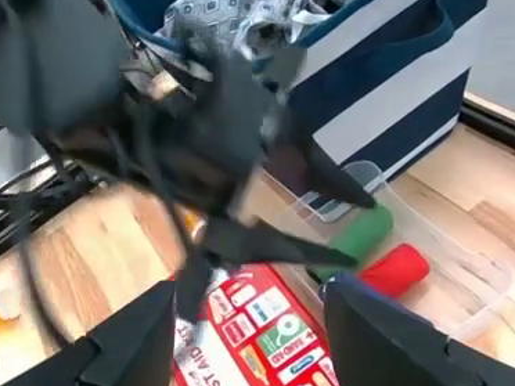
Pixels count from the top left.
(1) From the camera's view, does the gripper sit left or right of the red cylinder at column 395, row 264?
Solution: left
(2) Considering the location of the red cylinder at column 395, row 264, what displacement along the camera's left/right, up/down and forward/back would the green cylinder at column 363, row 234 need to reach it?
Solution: 2 cm to the right, 3 cm down, 4 cm back
